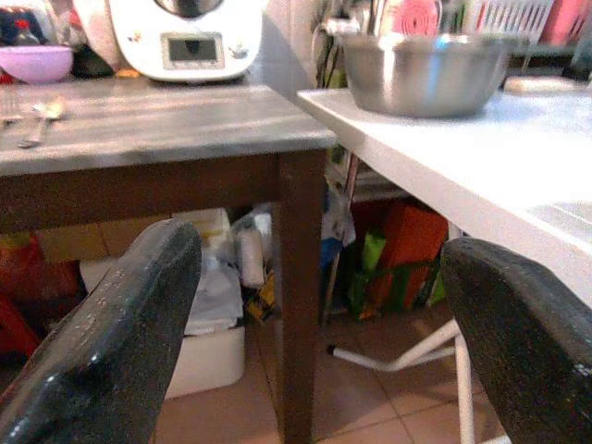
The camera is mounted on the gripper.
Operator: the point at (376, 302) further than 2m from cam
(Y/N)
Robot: N
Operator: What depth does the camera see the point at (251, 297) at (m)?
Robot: I'd say 1.005m.
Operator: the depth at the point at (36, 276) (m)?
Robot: I'd say 0.936m.
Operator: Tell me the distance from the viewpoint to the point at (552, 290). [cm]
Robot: 6.9cm or so.
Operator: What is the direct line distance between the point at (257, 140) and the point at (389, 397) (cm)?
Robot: Estimated: 79.2cm.
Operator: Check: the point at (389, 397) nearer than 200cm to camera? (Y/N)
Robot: Y
